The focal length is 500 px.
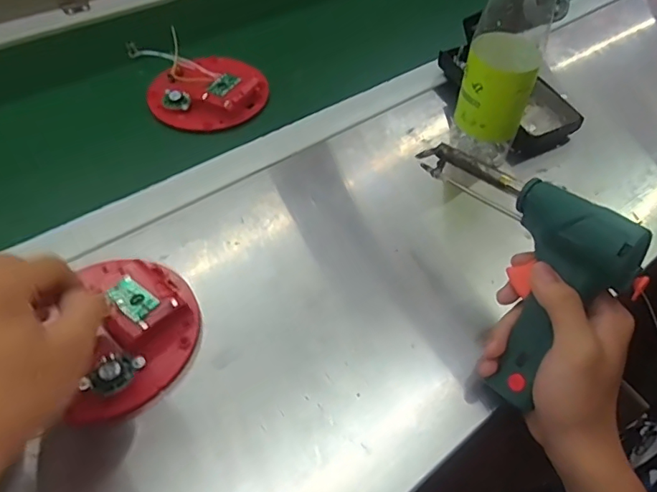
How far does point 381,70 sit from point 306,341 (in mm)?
318

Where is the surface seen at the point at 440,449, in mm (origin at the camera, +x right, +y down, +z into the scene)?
(76, 137, 333)

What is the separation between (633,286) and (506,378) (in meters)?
0.102

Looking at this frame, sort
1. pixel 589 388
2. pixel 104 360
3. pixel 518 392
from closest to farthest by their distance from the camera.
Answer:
1. pixel 589 388
2. pixel 518 392
3. pixel 104 360

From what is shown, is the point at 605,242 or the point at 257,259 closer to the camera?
the point at 605,242

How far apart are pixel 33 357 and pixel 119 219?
21.6cm

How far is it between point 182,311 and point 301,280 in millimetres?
92

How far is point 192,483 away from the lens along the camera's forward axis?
1.067 ft

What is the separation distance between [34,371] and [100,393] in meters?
0.087

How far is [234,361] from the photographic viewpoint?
14.45 inches

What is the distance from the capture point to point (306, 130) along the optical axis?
528mm

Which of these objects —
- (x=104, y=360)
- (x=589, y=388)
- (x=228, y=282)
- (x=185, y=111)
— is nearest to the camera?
(x=589, y=388)

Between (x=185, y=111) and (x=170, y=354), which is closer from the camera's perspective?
(x=170, y=354)

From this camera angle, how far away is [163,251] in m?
0.430

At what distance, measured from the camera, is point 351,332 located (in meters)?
0.381

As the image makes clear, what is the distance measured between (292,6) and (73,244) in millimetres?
340

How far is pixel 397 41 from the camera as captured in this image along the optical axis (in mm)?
516

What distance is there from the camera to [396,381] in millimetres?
355

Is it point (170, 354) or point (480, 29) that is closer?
point (170, 354)

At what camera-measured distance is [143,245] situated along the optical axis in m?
0.432

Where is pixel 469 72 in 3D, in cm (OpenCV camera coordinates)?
(12.7, -15.6, 43.1)

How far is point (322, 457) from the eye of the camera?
0.330 m

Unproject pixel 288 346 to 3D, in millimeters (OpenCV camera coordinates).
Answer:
(-28, 73, 373)
